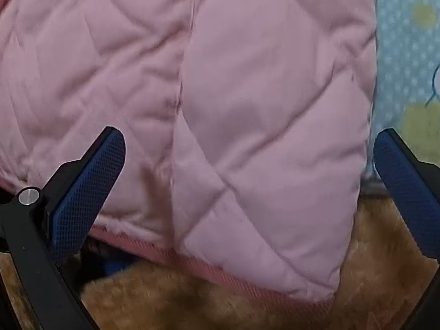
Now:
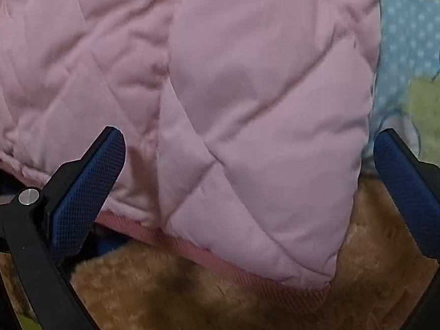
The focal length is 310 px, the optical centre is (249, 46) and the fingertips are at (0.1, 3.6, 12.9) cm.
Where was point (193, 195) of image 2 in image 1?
[206, 219]
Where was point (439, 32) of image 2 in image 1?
[432, 61]
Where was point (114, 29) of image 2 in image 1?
[127, 65]
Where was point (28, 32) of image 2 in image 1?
[41, 64]
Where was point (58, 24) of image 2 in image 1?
[71, 59]
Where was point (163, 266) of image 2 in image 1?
[174, 285]
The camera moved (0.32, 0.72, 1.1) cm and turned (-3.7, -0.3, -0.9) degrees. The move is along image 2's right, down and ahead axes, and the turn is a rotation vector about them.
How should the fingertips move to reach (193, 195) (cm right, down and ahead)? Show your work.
In image 1: (206, 219)
Lens distortion: significant, but it mostly cancels in the depth
Corrected for the turn = (206, 219) rotated by (3.7, 0.3, 0.9) degrees = (207, 193)
Shift in x = 207 − 193 = 14 px
Pixels from centre = 207 − 249 = -42 px
Depth = (focal length × move right − pixels from centre × move ahead) ÷ shift = (310 × 0.32 − (-42) × 1.1) ÷ 14 = (99.2 − (-46.2)) ÷ 14 = 145.4 ÷ 14 = 10.4 cm
Right of the camera ≈ -2.1 cm
Down from the camera ≈ 5.5 cm
From the fingertips = (right, down, depth) − fingertips = (-2.1, 5.5, 10.4) − (0.1, 3.6, 12.9) = (-2.2, 1.9, -2.5) cm
Between the fingers? maybe
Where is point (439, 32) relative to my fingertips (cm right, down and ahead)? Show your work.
In image 1: (432, 61)
Lens distortion: too large to triangulate
Depth ≈ 13.8 cm
Right of the camera ≈ 9.9 cm
Down from the camera ≈ -0.7 cm
From the fingertips = (right, down, depth) − fingertips = (9.9, -0.7, 13.8) − (0.1, 3.6, 12.9) = (9.8, -4.3, 0.9) cm
Between the fingers? no
